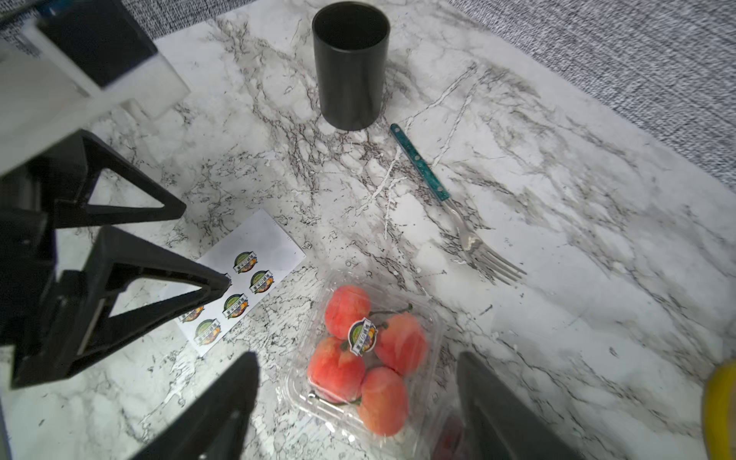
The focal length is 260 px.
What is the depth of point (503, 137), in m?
0.344
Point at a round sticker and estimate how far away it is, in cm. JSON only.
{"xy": [361, 336], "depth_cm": 19.6}
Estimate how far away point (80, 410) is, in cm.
20.3
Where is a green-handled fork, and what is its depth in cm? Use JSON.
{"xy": [437, 190], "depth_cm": 29.2}
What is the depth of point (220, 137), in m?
0.324
